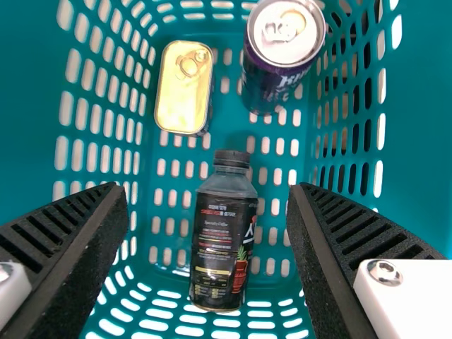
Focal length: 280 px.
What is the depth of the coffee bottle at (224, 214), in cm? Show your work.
Actual size: about 16.2 cm
Opposite edges: (216, 311), (231, 150)
Apparent size = sqrt((231 - 216)^2 + (311 - 150)^2) = 162 px
Depth = focal length * actual size / apparent size = 280 * 16.2 / 162 = 28.0 cm
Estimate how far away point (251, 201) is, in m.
0.275
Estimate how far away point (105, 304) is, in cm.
26.0
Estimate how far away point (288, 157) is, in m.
0.340
